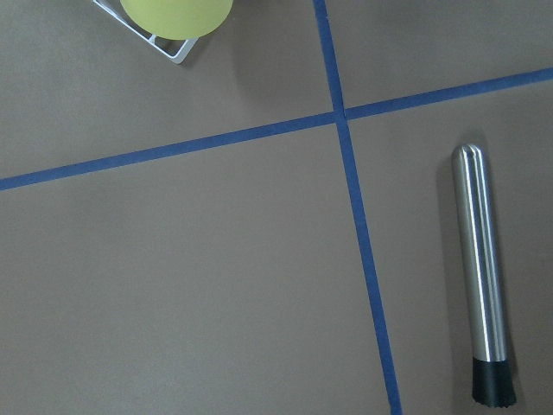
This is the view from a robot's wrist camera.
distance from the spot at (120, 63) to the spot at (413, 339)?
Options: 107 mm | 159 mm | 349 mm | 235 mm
349 mm
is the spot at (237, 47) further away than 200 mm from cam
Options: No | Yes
Yes
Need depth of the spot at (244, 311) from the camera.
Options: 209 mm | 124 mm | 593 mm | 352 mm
352 mm
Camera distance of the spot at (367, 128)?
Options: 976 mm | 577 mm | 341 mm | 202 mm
341 mm
